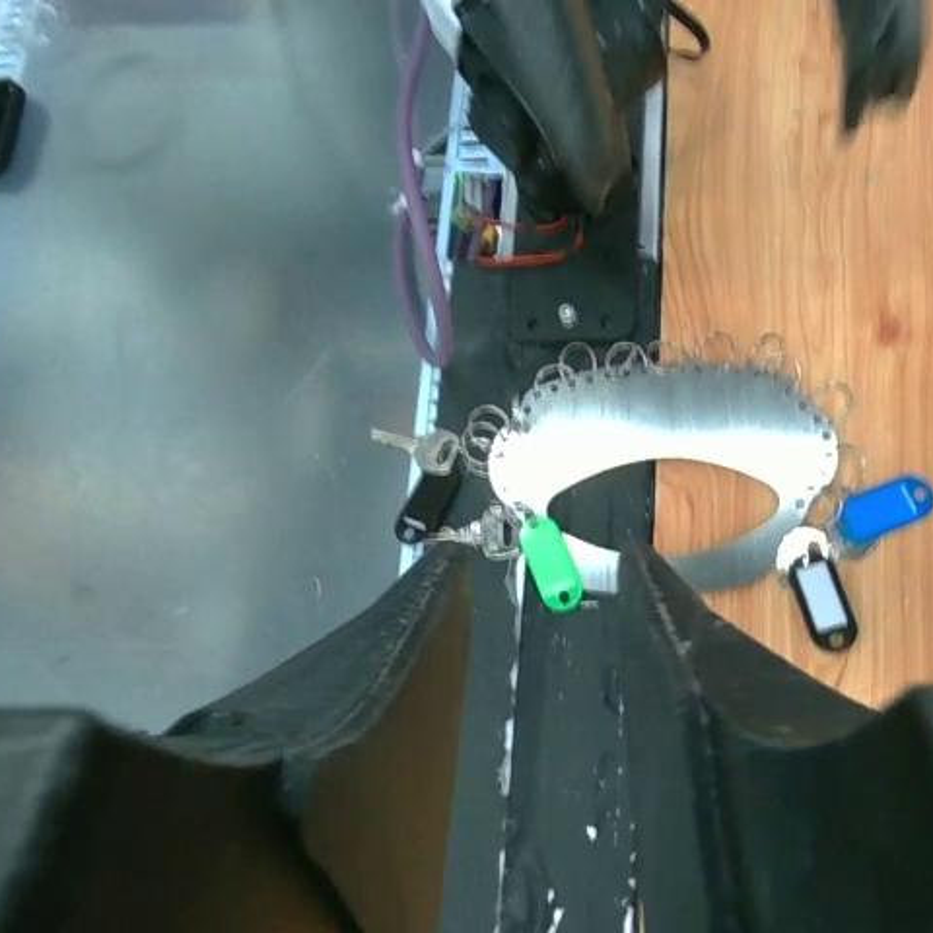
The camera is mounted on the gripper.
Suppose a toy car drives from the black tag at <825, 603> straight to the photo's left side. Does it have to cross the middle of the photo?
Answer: yes
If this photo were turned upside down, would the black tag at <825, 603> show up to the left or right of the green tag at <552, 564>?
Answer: left
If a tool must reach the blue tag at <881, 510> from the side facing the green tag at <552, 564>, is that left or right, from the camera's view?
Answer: left
